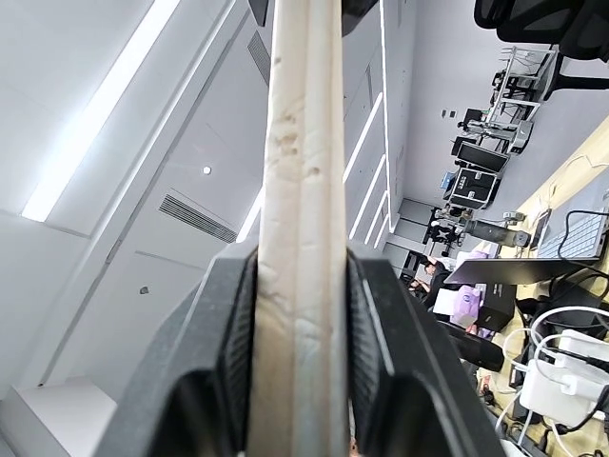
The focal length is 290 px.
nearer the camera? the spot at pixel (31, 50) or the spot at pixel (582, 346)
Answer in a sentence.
Comparing how far the spot at pixel (31, 50) and the spot at pixel (582, 346) are from the camera, the nearer is the spot at pixel (582, 346).
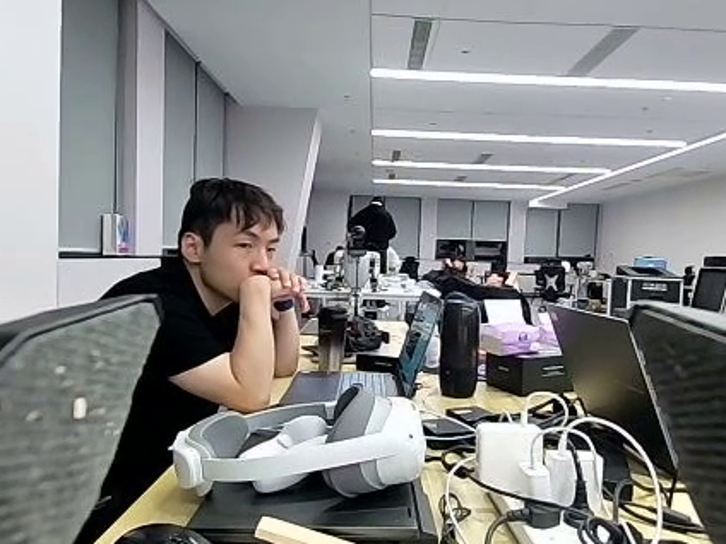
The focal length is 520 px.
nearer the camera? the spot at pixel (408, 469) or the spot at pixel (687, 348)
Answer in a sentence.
Comparing how far the spot at pixel (408, 469) and the spot at pixel (687, 348) are from the camera, the nearer is the spot at pixel (687, 348).
